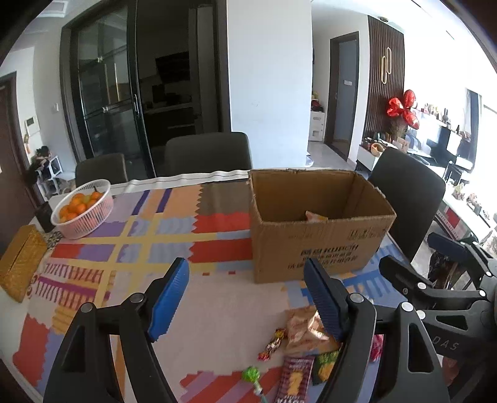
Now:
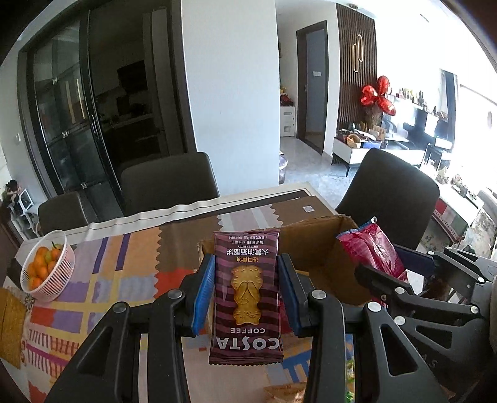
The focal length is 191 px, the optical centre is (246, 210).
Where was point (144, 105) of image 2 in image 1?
[179, 95]
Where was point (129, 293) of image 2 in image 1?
[168, 229]
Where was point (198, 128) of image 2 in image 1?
[235, 118]
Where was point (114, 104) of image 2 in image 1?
[149, 91]
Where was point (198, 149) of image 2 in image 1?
hidden
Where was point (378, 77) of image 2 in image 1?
[405, 90]
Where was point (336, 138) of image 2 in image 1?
[361, 145]
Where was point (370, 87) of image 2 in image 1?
[396, 100]
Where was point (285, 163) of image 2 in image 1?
[311, 163]
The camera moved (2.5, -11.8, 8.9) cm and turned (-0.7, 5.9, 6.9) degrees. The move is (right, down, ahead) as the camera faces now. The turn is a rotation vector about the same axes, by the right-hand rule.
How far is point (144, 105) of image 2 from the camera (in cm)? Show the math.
Same point in image 1: (179, 95)
Lens distortion: too large to triangulate
Depth ≈ 258.8 cm
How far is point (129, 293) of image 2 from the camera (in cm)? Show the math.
Same point in image 1: (168, 229)
Lens distortion: too large to triangulate
Depth ≈ 33.9 cm
